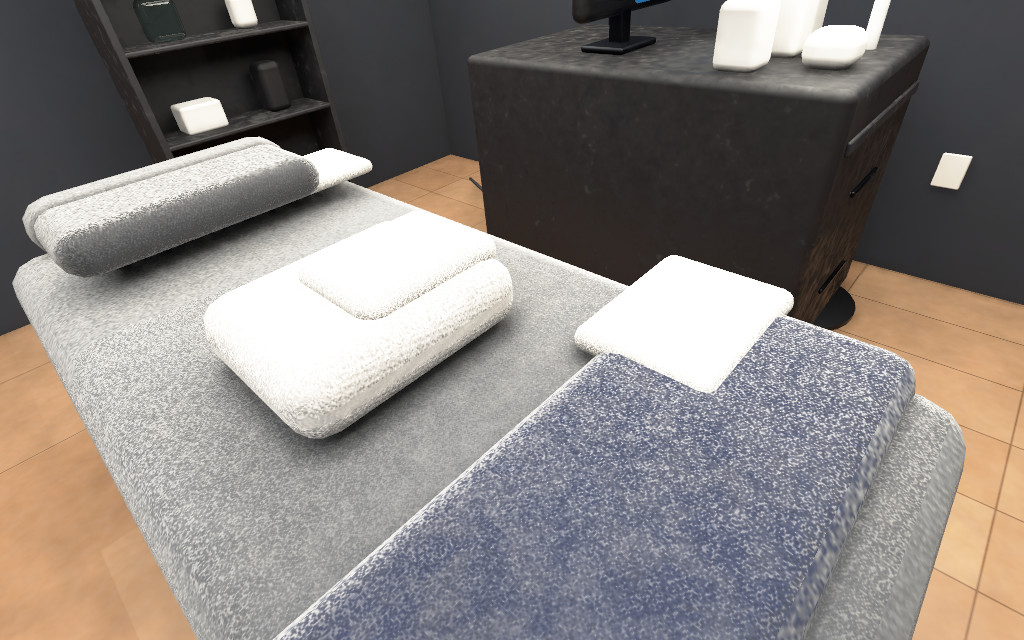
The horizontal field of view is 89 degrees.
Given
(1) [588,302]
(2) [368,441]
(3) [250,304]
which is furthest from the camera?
(1) [588,302]

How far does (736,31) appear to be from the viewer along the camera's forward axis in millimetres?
1422

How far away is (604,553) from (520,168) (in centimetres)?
179.6

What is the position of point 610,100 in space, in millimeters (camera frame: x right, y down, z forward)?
(323, -721, 1703)

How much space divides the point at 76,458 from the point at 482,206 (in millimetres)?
2249

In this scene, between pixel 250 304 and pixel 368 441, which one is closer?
pixel 368 441

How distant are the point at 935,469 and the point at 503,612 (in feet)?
1.958

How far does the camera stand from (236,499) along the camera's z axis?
717 mm

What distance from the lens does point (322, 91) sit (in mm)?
2611

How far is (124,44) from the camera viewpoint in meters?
2.163

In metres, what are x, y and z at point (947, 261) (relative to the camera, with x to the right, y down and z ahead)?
(1.794, -0.241, 2.136)

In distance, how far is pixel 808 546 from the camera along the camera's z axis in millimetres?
566

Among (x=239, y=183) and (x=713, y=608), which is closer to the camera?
(x=713, y=608)

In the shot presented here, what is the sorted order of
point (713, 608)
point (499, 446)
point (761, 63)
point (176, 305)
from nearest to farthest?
point (713, 608), point (499, 446), point (176, 305), point (761, 63)

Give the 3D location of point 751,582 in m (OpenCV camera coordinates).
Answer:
(0.248, 0.271, 0.536)

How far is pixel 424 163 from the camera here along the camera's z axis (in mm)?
3853

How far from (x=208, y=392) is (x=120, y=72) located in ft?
6.178

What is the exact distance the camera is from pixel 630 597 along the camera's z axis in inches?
21.01

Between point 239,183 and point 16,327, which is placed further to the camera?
point 16,327

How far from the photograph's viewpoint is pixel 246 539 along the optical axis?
26.22 inches

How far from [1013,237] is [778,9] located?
1392 mm

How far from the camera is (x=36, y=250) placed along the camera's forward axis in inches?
94.90

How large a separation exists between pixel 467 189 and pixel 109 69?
6.163 ft
